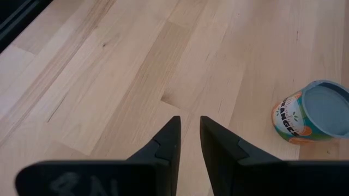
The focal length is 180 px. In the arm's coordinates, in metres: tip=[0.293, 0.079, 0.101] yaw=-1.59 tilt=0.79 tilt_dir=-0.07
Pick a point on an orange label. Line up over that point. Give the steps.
Orange label: pixel (291, 116)
Where the gripper would land: (177, 153)
Gap right in the image ≈ 0.127 m
Gap up in the image ≈ 0.036 m
Image right, in the arm's axes = (cos(yaw), sin(yaw)) = (cos(-1.59), sin(-1.59)) = (-0.019, -1.000)
Image up, in the arm's axes = (-sin(yaw), cos(yaw)) = (1.000, -0.019)
Move = gap right × image right + gap up × image up = 0.127 × (-0.019, -1.000) + 0.036 × (1.000, -0.019) = (0.034, -0.128) m
Target = tip + move = (0.293, 0.079) + (0.034, -0.128) = (0.327, -0.049) m
Distance to move = √(0.034² + (-0.128)²) = 0.132 m
Lined up already (within 0.02 m)? 0.132 ≥ 0.02, so no
